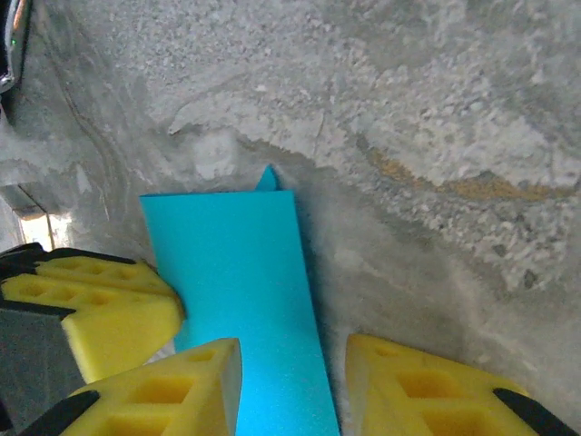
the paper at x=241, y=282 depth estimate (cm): 11.5
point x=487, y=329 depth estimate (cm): 6.9
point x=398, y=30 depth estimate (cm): 6.7
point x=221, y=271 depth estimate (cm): 12.0
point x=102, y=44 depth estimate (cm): 15.1
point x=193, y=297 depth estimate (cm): 13.9
